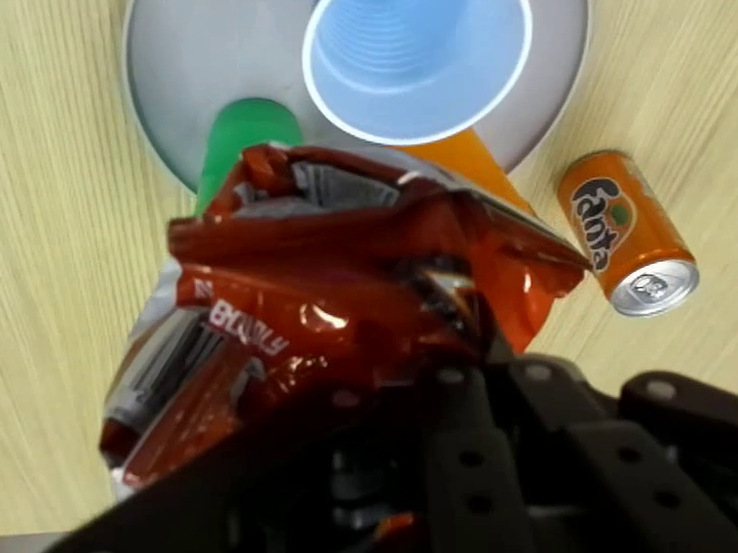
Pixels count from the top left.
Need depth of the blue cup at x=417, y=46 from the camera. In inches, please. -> 15.2 inches
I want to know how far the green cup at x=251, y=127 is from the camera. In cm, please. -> 42.3 centimetres
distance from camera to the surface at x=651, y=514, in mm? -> 90 millimetres
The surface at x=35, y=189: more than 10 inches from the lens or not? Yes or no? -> Yes
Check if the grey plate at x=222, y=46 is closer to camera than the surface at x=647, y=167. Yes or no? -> Yes
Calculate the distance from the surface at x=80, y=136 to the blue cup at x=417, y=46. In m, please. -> 0.214 metres
